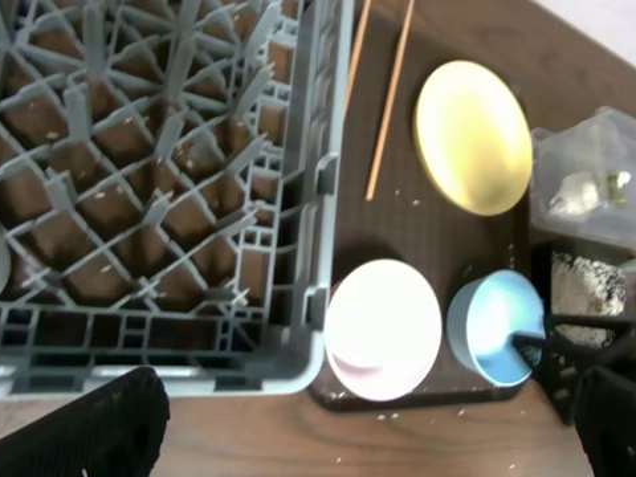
How far into the scene is the light blue bowl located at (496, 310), counting from the camera? Roughly is fine. Answer in a sentence.

It's roughly 48 centimetres from the lens.

How far is the grey dish rack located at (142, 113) beyond where the jaws currently end, along the gripper axis? Roughly is fine. Tell me briefly.

About 27 centimetres.

how do i move the hand so it points straight at the grey dish rack, left/right and up/down
Roughly is fine. Answer in a sentence.

You'd go 17 centimetres left and 1 centimetre up.

